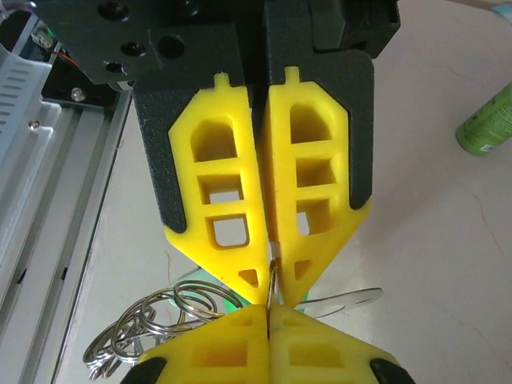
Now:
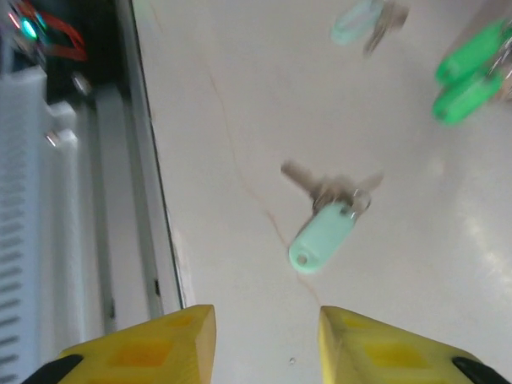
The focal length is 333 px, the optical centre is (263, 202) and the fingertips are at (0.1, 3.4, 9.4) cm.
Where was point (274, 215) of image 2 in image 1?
[170, 258]
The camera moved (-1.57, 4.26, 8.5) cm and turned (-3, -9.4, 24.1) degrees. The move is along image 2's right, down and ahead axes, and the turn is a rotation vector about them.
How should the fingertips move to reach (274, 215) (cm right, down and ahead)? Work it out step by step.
Match in image 1: (170, 258)
Lens distortion: small
With the camera's turn undone = (170, 258) rotated by (3, 9.4, -24.1) degrees = (252, 260)
Shift in y = 260 − 215 = 45 px
Pixels from centre = 260 − 202 = 58 px
Depth = (focal length × move down − pixels from centre × move ahead) ÷ shift = (333 × 4.26 − 58 × 8.5) ÷ 45 = (1418.58 − 493) ÷ 45 = 925.58 ÷ 45 = 20.6 cm
Right of the camera = (x − centre x) × depth ÷ focal length = (274 − 263) × 20.6 ÷ 333 = 0.7 cm
Down from the camera = (y − centre y) × depth ÷ focal length = (215 − 202) × 20.6 ÷ 333 = 0.8 cm
Offset = (right, down, depth) − fingertips = (0.7, 0.8, 20.6) − (0.1, 3.4, 9.4) = (0.6, -2.6, 11.2) cm
Is that point where the fingertips would close? no
